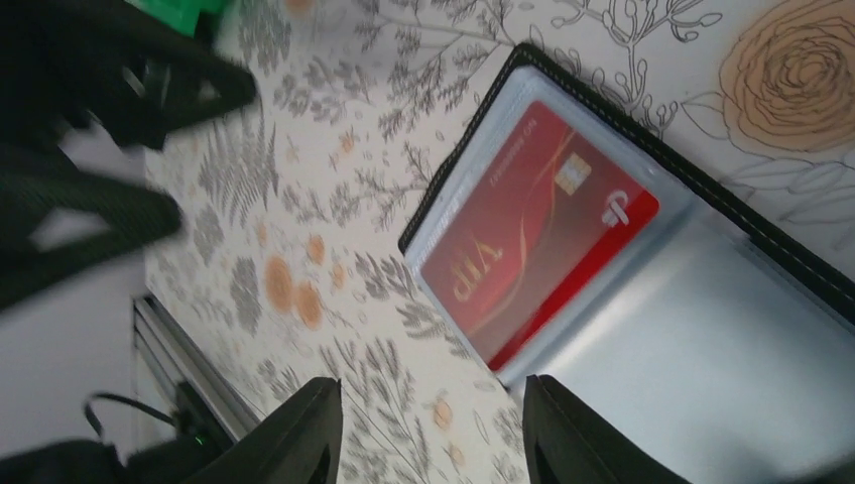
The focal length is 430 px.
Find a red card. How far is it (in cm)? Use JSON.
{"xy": [557, 209], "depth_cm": 13.9}
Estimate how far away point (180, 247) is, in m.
0.450
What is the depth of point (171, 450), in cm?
36.9
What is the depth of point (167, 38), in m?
0.149
